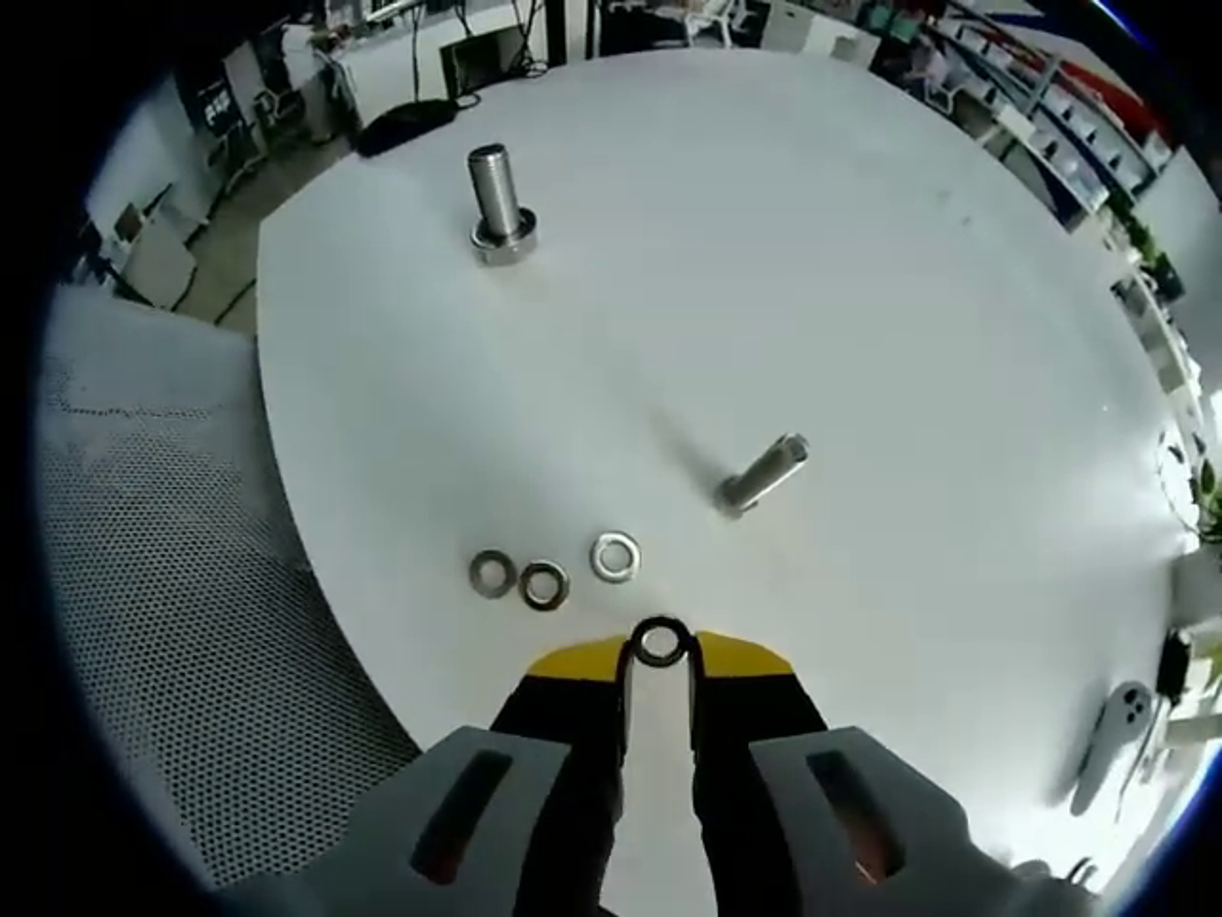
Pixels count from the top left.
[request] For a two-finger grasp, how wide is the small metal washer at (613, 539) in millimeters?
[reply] Roughly 18 mm
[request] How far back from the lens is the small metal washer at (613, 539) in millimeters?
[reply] Roughly 148 mm
